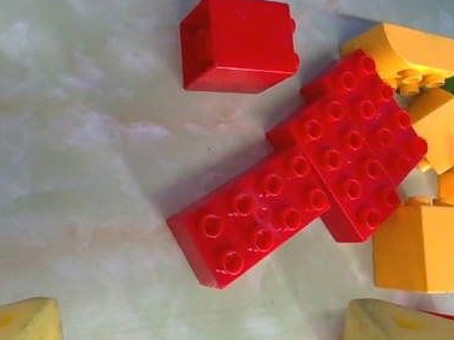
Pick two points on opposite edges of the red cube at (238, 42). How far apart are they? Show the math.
Actual size: about 5.0 cm
Opposite edges: (180, 40), (294, 45)
Size in the image = sqrt((294 - 180)^2 + (45 - 40)^2) = 114 px
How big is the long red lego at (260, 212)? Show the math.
Actual size: about 6.6 cm
Opposite edges: (187, 259), (316, 177)
Size in the image = sqrt((316 - 187)^2 + (259 - 177)^2) = 153 px
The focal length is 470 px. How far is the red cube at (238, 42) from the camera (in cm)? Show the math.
Depth = focal length * actual size / size in the image = 470 * 5.0 / 114 = 20.6 cm
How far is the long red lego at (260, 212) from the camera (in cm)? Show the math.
Depth = focal length * actual size / size in the image = 470 * 6.6 / 153 = 20.3 cm
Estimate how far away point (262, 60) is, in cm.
19.1
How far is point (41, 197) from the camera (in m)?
0.177
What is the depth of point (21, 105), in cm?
18.0
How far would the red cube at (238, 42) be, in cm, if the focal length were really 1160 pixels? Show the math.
Depth = focal length * actual size / size in the image = 1160 * 5.0 / 114 = 50.9 cm
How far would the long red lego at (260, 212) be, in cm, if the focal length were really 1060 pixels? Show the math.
Depth = focal length * actual size / size in the image = 1060 * 6.6 / 153 = 45.7 cm
